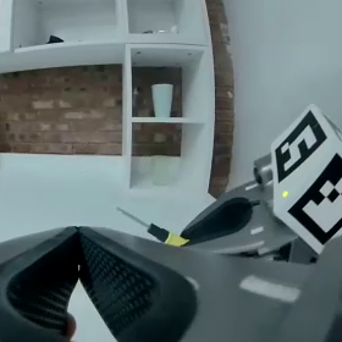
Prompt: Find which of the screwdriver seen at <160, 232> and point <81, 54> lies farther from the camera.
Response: point <81, 54>

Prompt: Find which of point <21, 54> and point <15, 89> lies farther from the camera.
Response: point <15, 89>

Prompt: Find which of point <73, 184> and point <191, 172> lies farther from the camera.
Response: point <191, 172>

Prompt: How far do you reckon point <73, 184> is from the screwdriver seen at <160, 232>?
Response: 54.0 cm

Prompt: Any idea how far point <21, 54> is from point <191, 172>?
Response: 82.2 cm

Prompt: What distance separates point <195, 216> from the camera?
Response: 55.2 cm

